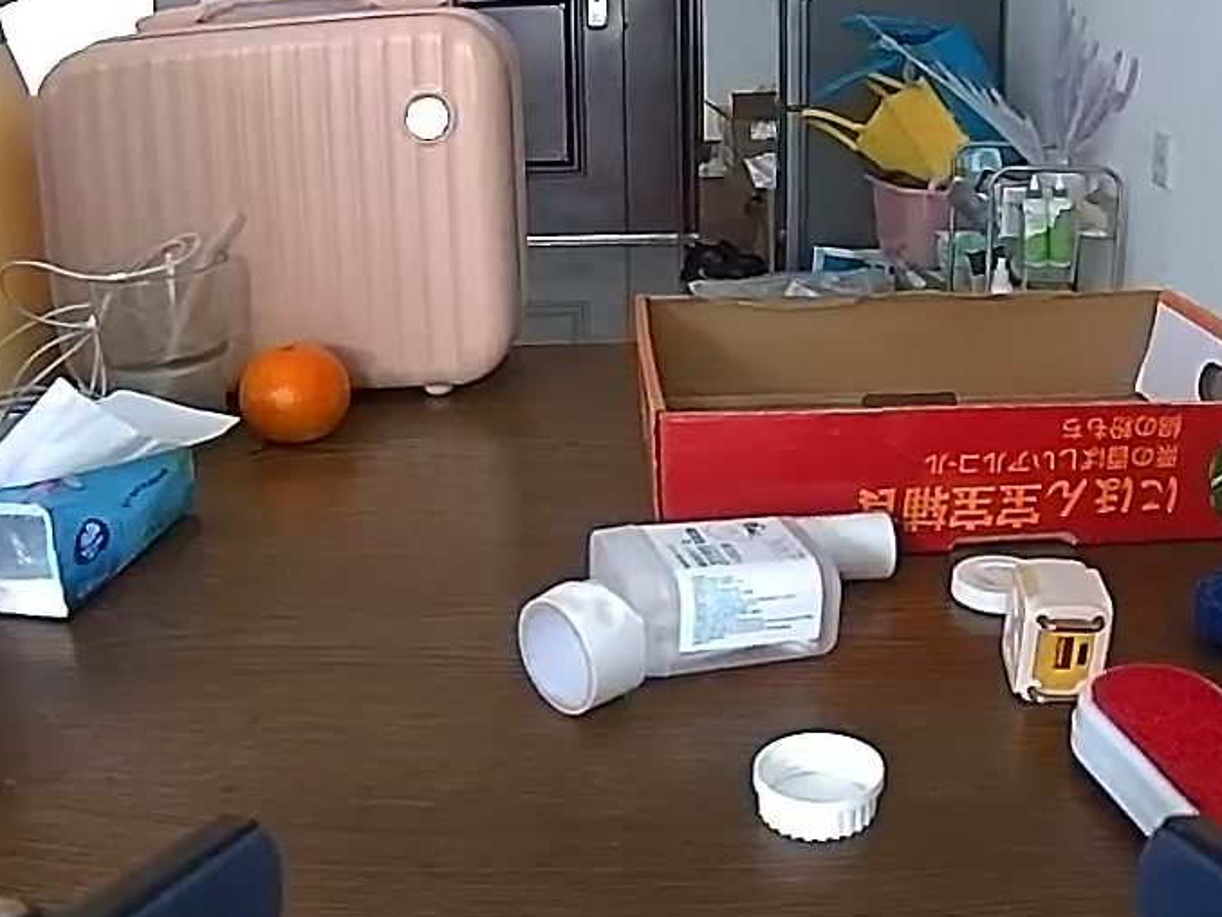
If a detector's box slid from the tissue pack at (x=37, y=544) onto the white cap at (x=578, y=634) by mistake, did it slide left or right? right
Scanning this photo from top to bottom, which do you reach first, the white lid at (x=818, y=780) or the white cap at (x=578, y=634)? the white cap
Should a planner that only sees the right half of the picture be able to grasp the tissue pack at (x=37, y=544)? no
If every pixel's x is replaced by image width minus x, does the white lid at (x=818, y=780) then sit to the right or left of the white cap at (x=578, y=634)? left
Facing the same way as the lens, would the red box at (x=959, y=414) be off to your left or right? right
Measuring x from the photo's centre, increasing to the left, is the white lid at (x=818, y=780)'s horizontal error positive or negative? negative
